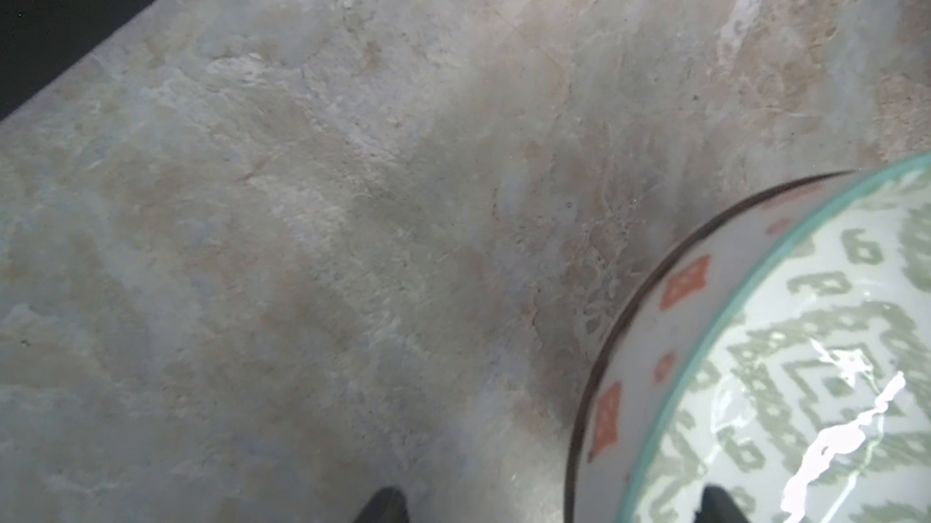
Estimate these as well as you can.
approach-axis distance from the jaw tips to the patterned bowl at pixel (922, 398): 0.039 m
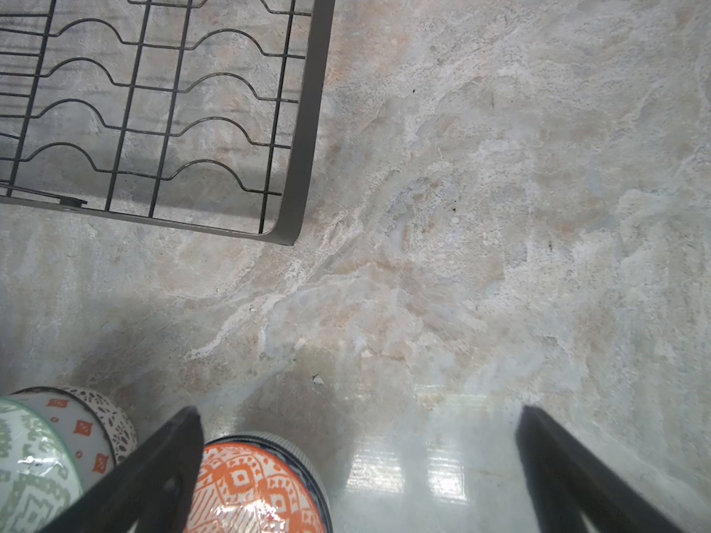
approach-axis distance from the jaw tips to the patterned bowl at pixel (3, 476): 0.079 m
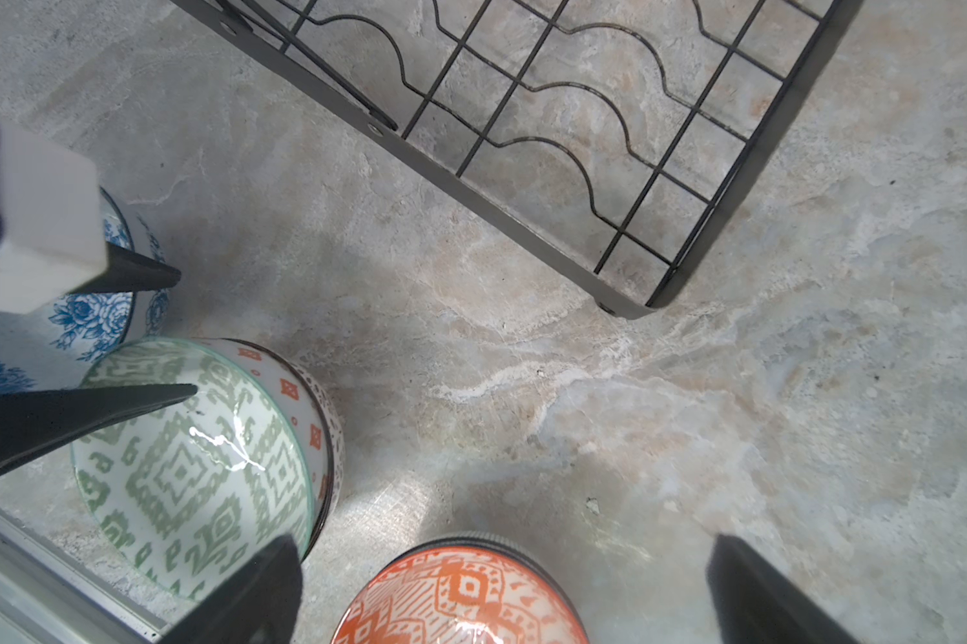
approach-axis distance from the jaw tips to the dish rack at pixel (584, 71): 0.223 m
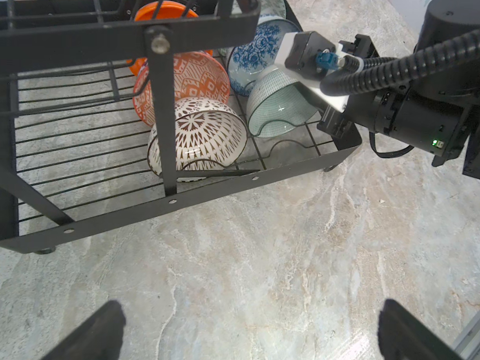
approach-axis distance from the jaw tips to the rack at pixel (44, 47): 0.058 m
